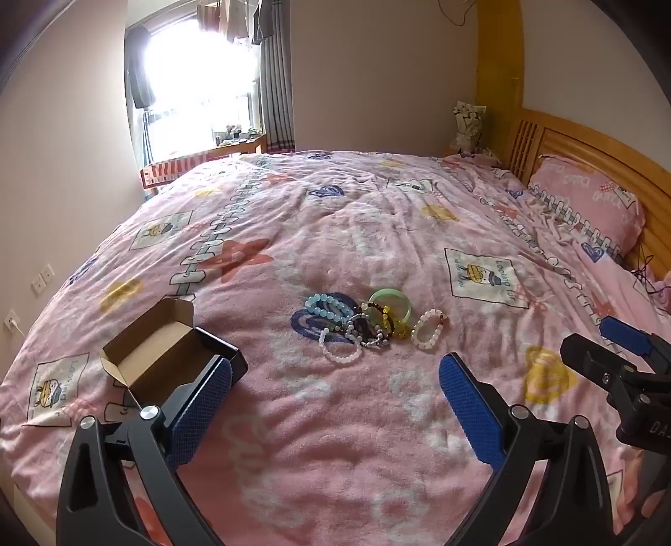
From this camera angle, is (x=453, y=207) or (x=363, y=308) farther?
(x=453, y=207)

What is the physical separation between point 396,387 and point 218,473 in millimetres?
249

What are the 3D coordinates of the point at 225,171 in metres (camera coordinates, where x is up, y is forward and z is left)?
(0.564, 1.072, 0.521)

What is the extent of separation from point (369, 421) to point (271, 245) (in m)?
0.428

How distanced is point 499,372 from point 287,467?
12.77 inches

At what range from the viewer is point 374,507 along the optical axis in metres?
0.196

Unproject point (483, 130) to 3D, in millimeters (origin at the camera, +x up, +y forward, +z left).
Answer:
(1194, 1432, -1133)

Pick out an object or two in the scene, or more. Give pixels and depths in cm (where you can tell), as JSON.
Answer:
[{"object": "bed", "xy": [378, 219], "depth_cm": 66.1}, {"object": "white bead bracelet", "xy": [428, 330]}, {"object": "wall", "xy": [55, 168]}, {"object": "desk", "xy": [235, 147], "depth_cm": 174.4}, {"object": "wooden headboard", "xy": [587, 151]}, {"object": "green jade bangle", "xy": [392, 303]}]

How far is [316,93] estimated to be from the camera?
4.992 ft

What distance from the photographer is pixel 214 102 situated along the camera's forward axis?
1971mm

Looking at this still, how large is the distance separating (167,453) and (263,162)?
4.332 ft

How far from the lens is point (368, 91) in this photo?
1.503 m

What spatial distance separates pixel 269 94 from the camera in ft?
6.107

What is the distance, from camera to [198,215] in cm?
69.7

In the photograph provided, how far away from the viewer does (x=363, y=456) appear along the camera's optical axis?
245mm

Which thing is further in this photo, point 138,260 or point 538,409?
point 138,260

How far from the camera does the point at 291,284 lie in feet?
1.510

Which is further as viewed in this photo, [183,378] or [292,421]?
[183,378]
